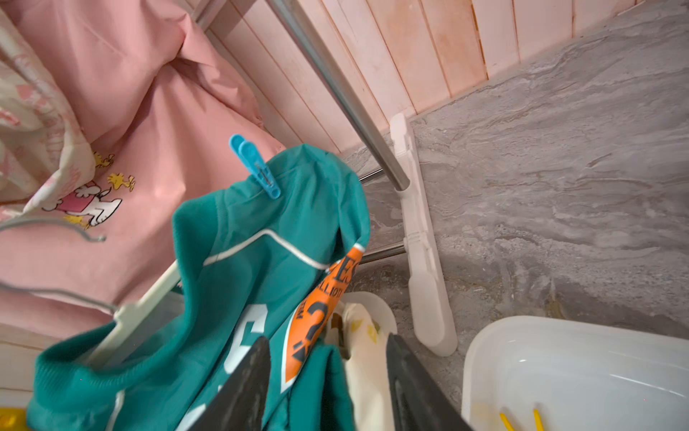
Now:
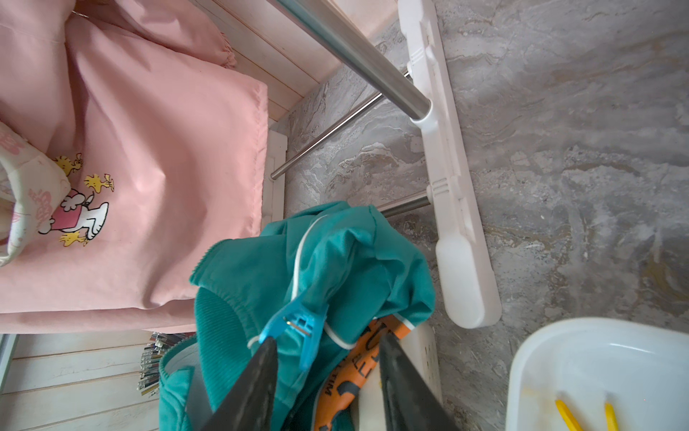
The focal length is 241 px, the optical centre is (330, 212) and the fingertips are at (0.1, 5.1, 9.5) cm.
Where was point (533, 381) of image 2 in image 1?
[481, 393]
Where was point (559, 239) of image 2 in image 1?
[495, 285]
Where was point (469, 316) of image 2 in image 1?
[433, 336]
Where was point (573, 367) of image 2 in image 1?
[510, 383]
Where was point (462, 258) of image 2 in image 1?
[428, 289]
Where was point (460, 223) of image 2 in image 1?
[427, 264]
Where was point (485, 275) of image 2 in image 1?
[445, 305]
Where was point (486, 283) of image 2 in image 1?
[446, 311]
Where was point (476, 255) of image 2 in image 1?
[439, 288]
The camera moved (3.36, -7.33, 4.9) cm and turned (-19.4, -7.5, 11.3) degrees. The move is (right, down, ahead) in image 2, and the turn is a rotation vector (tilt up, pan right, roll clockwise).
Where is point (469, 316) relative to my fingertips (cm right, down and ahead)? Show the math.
Match in image 1: (433, 336)
Lens distortion: small
Without the rotation = (433, 336) rotated by (19.4, 7.5, -11.3) degrees = (475, 226)
Disparity in y = 226 - 316 = -90 px
Pixels from centre = 226 - 212 = 14 px
Depth = (focal length · move down - pixels from centre · move ahead) / disparity = (241 · (-7.33) - 14 · 4.9) / (-90) = (-1766.53 - 68.6) / (-90) = -1835.13 / (-90) = 20.4 cm
Right of the camera ≈ 11.8 cm
Down from the camera ≈ 8.3 cm
Offset = (right, down, depth) - fingertips = (11.8, 8.3, 20.4) - (0.1, 5.1, 9.5) = (11.7, 3.2, 10.9) cm
If I closed now, would that point be between the fingertips? no
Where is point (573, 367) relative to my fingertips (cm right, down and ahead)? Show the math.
Match in image 1: (510, 383)
Lens distortion: small
Without the rotation = (510, 383) rotated by (19.4, 7.5, -11.3) degrees = (555, 255)
Disparity in y = 255 - 367 = -112 px
Pixels from centre = 255 - 212 = 43 px
Depth = (focal length · move down - pixels from centre · move ahead) / disparity = (241 · (-7.33) - 43 · 4.9) / (-112) = (-1766.53 - 210.7) / (-112) = -1977.23 / (-112) = 17.7 cm
Right of the camera ≈ 17.9 cm
Down from the camera ≈ 10.6 cm
Offset = (right, down, depth) - fingertips = (17.9, 10.6, 17.7) - (0.1, 5.1, 9.5) = (17.8, 5.5, 8.2) cm
If I closed now, would that point be between the fingertips? no
